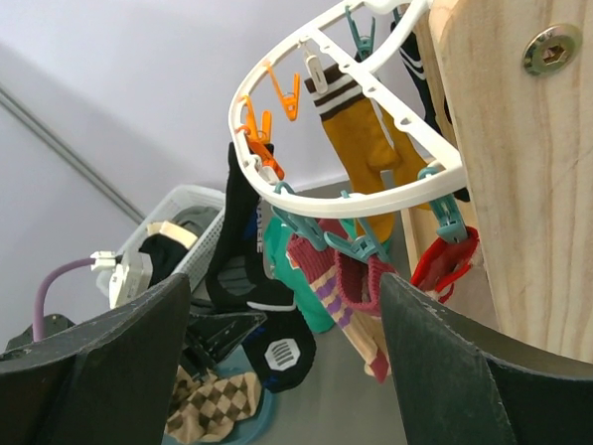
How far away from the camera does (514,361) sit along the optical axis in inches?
2.80

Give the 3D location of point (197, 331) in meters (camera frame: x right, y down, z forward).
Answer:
(-0.105, 0.115, 0.408)

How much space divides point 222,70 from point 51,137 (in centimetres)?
54.2

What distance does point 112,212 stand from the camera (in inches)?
46.38

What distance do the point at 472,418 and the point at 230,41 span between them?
0.812 meters

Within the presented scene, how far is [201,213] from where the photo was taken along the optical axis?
1.000 meters

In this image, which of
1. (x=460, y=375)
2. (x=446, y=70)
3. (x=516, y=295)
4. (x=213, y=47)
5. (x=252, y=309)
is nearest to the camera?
(x=460, y=375)

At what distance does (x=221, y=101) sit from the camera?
2.869 ft

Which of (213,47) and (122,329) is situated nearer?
(122,329)

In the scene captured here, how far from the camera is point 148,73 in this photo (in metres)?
0.849

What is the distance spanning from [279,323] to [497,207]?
1.211ft

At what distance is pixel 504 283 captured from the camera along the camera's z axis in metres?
0.166

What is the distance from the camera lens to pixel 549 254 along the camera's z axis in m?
0.152

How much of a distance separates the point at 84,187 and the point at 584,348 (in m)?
1.188

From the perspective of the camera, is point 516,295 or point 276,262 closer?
point 516,295

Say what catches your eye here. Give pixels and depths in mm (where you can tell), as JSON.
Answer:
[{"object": "mustard sock", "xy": [359, 135], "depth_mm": 513}, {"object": "red sock", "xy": [443, 264]}, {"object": "tan argyle sock", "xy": [210, 403], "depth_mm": 683}]

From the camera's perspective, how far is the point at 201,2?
0.718 m

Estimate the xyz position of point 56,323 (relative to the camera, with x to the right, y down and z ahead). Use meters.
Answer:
(-0.218, 0.091, 0.346)
